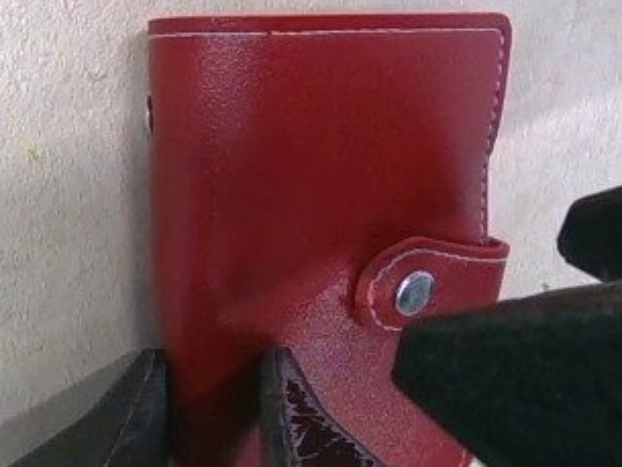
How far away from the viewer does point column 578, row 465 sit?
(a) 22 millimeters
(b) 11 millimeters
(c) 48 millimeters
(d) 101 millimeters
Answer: d
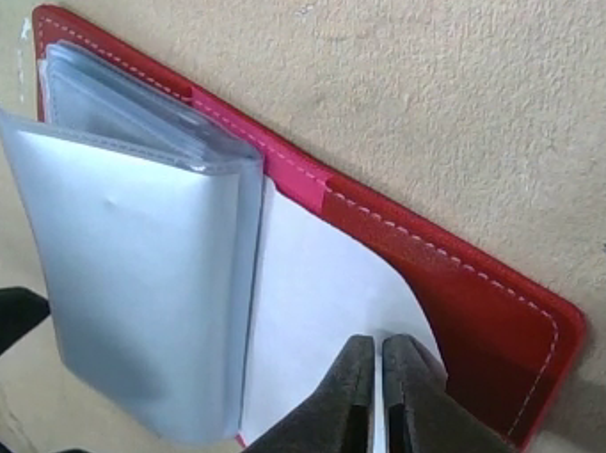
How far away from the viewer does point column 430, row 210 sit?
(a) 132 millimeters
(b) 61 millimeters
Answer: a
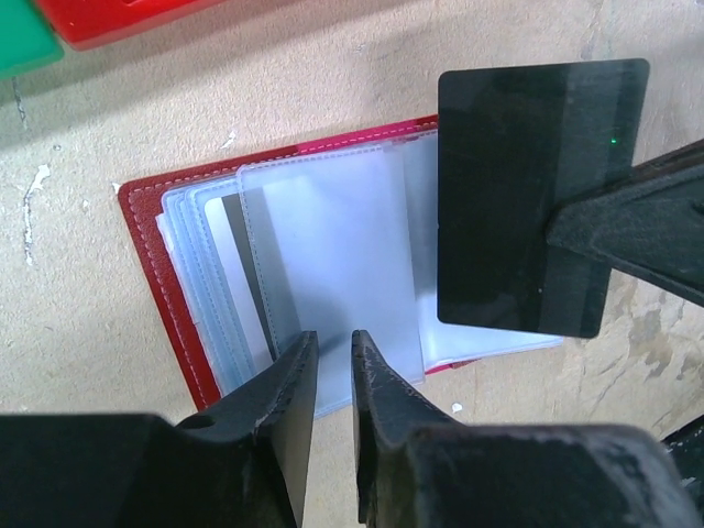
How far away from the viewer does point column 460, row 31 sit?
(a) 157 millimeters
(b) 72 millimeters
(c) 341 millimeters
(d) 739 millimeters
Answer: a
